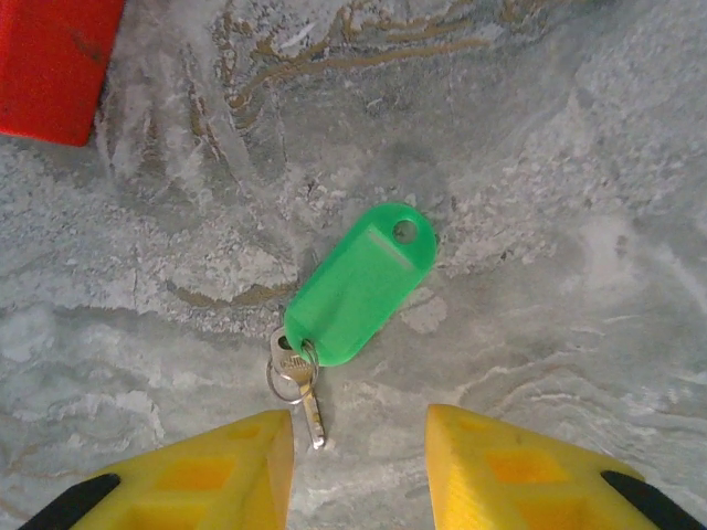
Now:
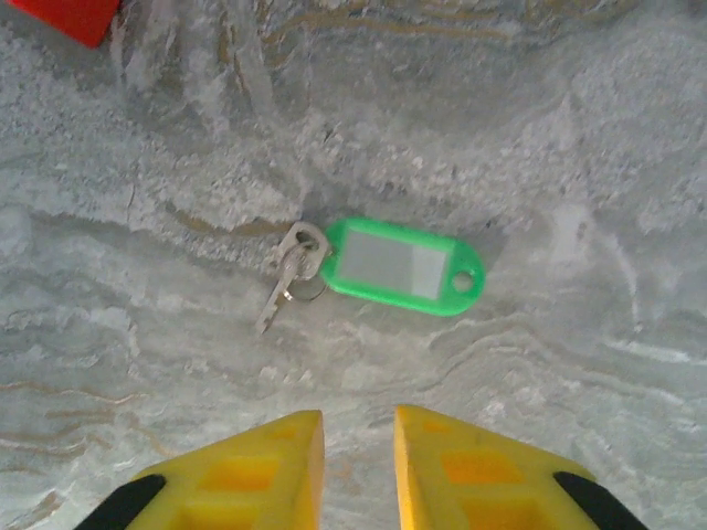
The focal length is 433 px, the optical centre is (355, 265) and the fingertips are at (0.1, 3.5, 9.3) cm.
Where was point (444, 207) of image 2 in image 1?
[449, 243]
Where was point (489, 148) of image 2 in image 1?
[490, 169]
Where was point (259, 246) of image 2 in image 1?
[260, 314]
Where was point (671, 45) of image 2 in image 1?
[697, 5]
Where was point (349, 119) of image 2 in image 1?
[330, 167]
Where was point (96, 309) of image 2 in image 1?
[120, 394]
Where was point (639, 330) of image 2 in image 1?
out of view
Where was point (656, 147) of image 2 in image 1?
[702, 131]
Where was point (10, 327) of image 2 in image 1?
[50, 418]
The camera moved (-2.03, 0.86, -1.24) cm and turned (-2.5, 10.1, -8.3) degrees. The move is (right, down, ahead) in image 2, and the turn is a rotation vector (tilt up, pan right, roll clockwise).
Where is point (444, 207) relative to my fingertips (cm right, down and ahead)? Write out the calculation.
Same point in image 1: (449, 243)
Lens distortion: small
With the camera's turn undone = (449, 243) rotated by (2.5, -10.1, 8.3) degrees = (375, 233)
Disparity in x = 375 - 444 = -69 px
Pixels from centre = 375 - 355 = 20 px
Depth = (focal length * move right - pixels from centre * move ahead) / disparity = (433 * (-2.03) - 20 * (-1.24)) / (-69) = (-878.99 - (-24.8)) / (-69) = -854.19 / (-69) = 12.4 cm
Right of the camera = (x - centre x) * depth / focal length = (444 - 355) * 12.4 / 433 = 2.5 cm
Down from the camera = (y - centre y) * depth / focal length = (207 - 265) * 12.4 / 433 = -1.7 cm
Offset = (right, down, depth) - fingertips = (2.5, -1.7, 12.4) - (0.1, 3.5, 9.3) = (2.4, -5.2, 3.1) cm
Between the fingers? no
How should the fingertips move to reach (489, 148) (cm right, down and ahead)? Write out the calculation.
Same point in image 1: (490, 169)
Lens distortion: small
With the camera's turn undone = (490, 169) rotated by (2.5, -10.1, 8.3) degrees = (424, 168)
Disparity in x = 424 - 489 = -65 px
Pixels from centre = 424 - 355 = 69 px
Depth = (focal length * move right - pixels from centre * move ahead) / disparity = (433 * (-2.03) - 69 * (-1.24)) / (-65) = (-878.99 - (-85.56)) / (-65) = -793.43 / (-65) = 12.2 cm
Right of the camera = (x - centre x) * depth / focal length = (489 - 355) * 12.2 / 433 = 3.8 cm
Down from the camera = (y - centre y) * depth / focal length = (148 - 265) * 12.2 / 433 = -3.3 cm
Offset = (right, down, depth) - fingertips = (3.8, -3.3, 12.2) - (0.1, 3.5, 9.3) = (3.7, -6.8, 2.9) cm
Between the fingers? no
